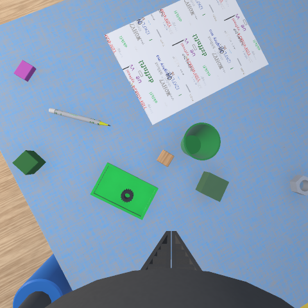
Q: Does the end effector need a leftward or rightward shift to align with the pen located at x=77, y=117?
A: left
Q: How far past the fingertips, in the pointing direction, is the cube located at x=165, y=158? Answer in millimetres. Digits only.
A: 285
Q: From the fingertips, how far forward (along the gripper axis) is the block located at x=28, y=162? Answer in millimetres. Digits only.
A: 246
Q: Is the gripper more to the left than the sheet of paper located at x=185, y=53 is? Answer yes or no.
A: yes
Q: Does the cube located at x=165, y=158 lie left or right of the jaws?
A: left
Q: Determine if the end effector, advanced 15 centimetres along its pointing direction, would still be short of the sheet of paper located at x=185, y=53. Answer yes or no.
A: yes
